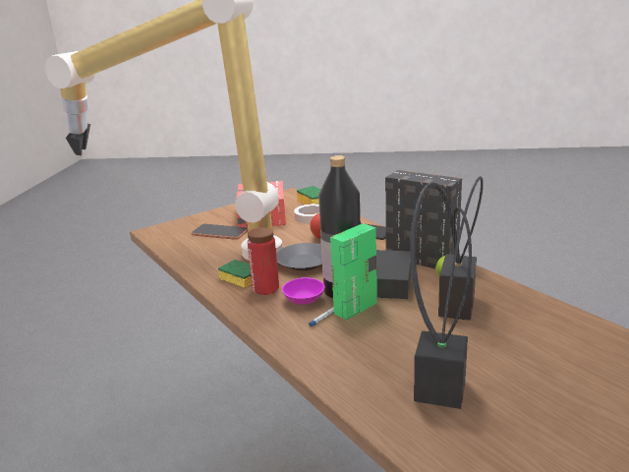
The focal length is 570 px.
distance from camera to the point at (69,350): 2.30 metres
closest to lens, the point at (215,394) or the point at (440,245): the point at (440,245)
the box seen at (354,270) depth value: 1.17 metres
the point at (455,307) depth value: 1.16 metres
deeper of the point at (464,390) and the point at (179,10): the point at (179,10)
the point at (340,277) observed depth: 1.16 metres
